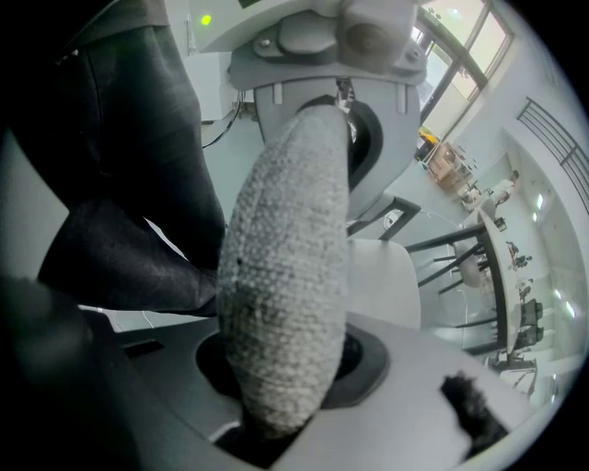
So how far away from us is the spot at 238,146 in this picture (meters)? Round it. I'd estimate 1.34 meters.
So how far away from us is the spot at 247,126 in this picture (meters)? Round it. I'd estimate 1.57 meters.
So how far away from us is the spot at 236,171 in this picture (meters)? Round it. I'd estimate 1.18 meters.
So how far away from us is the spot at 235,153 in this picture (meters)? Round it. I'd estimate 1.29 meters.
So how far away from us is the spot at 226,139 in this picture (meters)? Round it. I'd estimate 1.38 meters.
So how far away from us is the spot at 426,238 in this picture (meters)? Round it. I'd estimate 1.24 meters.
